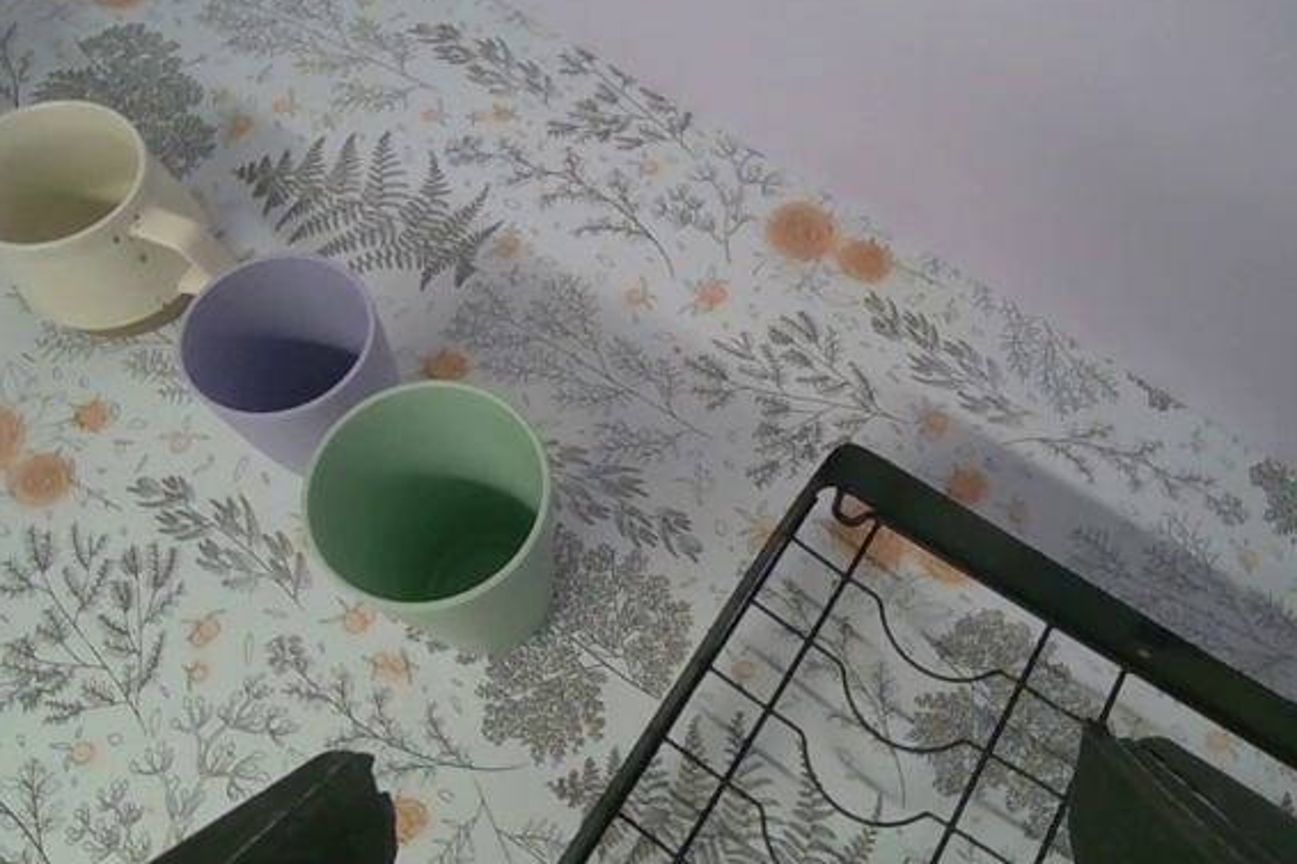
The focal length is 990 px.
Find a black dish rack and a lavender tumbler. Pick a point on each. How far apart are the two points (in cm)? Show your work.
Black dish rack: at (821, 842), depth: about 42.5 cm
Lavender tumbler: at (283, 340), depth: about 44.4 cm
Gap in the image plane: about 32.7 cm
Depth gap = 44.4 - 42.5 = 1.9 cm
Distance = sqrt(gap in the image plane^2 + depth gap^2) = sqrt(32.7^2 + 1.9^2) = 32.8 cm
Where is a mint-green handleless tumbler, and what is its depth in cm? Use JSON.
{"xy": [429, 498], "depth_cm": 41.9}
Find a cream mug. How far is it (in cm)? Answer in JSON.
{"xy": [65, 200], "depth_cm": 51.6}
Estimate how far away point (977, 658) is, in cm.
46.1
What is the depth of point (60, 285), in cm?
46.0
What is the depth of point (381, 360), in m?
0.416
